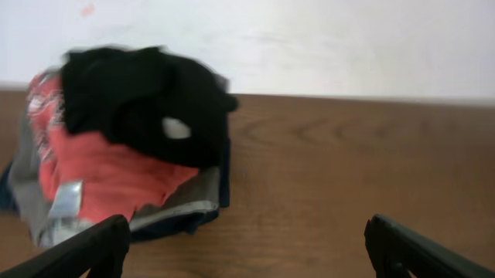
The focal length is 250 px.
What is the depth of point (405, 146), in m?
0.559
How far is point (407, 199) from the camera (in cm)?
48.5
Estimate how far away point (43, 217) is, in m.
0.270
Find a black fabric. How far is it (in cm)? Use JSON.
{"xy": [129, 88], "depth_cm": 24.8}
